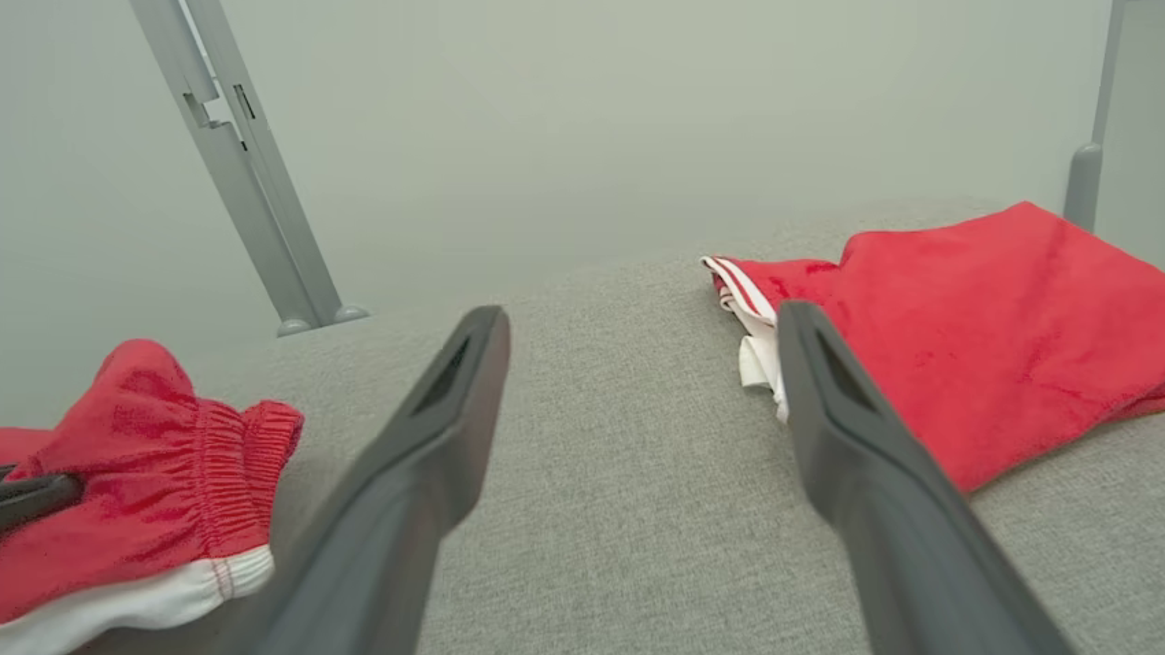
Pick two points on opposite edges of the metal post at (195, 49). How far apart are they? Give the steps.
Physical span ≈ 7.8 cm
Opposite edges: (160, 65), (231, 34)
Span in pixels = √((231 - 160)² + (65 - 34)²) = 77 px
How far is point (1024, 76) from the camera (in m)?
0.794
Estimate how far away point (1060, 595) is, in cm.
21.7
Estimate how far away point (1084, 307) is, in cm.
30.5
